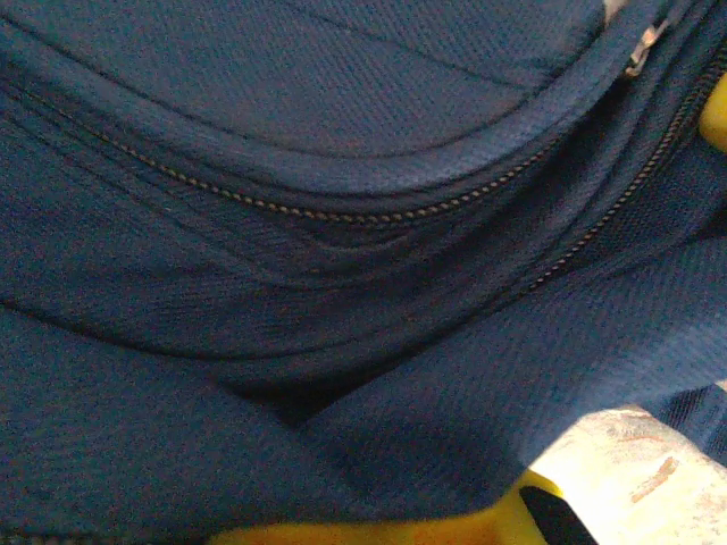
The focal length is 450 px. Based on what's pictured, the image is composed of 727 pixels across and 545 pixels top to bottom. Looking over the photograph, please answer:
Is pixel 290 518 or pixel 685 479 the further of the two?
pixel 685 479

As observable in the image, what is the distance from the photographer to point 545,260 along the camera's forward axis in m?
0.110

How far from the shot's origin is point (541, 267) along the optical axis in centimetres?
11.1

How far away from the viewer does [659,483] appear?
16.8cm

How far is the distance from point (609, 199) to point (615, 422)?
10.3cm

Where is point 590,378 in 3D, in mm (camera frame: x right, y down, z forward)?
(44, 21, 88)

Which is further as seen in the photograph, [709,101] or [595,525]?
[595,525]

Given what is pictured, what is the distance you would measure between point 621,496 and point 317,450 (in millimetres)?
150

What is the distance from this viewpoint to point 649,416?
6.74 inches

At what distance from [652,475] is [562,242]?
12.1 cm

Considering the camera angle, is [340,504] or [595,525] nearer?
[340,504]

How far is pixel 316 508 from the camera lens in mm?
58

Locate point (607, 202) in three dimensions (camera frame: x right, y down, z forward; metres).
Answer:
(0.058, -0.017, 0.108)

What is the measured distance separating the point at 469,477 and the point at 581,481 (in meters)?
0.127

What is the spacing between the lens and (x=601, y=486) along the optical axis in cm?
16.6

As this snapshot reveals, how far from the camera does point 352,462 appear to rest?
0.070 m

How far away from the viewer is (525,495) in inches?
2.39

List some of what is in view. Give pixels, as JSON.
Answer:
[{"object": "zip", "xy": [341, 217]}]
